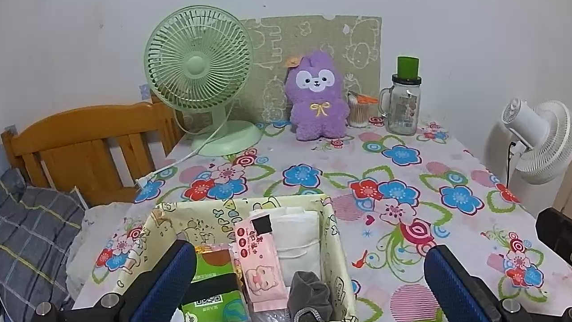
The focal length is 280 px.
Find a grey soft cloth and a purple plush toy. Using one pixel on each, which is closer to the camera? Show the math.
Grey soft cloth: at (309, 300), depth ≈ 20.7 cm
Purple plush toy: at (314, 86), depth ≈ 62.1 cm
Depths: 20.7 < 62.1
Closer to the camera: grey soft cloth
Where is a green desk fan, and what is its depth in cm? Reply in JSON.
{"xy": [199, 52], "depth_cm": 44.4}
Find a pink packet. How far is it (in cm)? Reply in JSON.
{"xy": [254, 247], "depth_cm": 25.0}
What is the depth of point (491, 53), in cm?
68.8
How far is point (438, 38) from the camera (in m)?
0.670
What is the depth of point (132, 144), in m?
0.717
